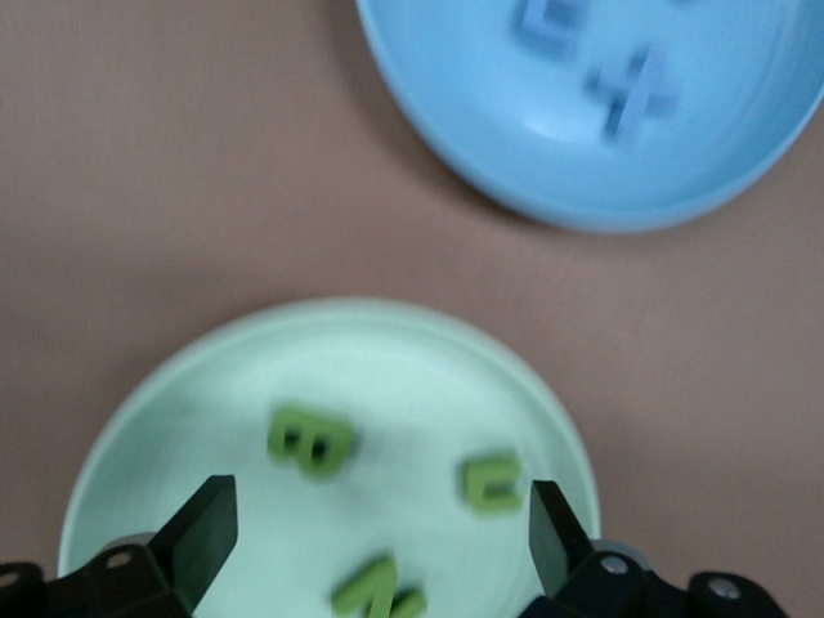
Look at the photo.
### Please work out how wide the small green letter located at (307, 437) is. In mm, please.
approx. 22 mm

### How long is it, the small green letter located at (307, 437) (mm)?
approx. 30 mm

